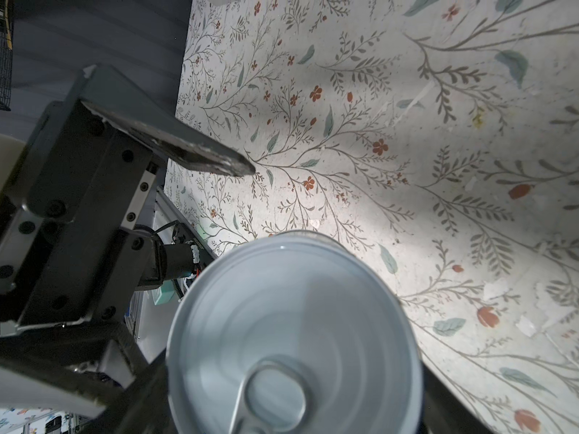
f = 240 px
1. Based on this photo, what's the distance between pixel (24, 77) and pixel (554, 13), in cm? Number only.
75.0
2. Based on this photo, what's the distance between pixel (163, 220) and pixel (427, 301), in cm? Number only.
64.0
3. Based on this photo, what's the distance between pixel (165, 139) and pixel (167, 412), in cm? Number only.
9.7
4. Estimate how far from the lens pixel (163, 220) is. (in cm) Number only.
64.9
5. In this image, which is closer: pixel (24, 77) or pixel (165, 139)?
pixel (165, 139)
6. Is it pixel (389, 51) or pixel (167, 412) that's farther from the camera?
pixel (389, 51)
